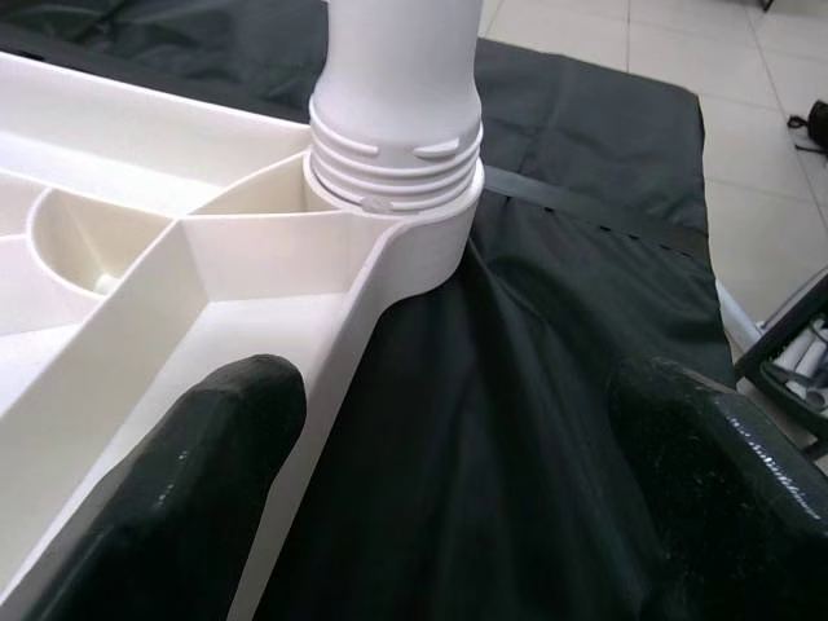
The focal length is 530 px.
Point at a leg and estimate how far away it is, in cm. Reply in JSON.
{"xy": [395, 78], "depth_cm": 17.5}
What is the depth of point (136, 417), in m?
0.180
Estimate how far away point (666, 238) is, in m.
0.297
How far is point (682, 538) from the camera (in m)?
0.075
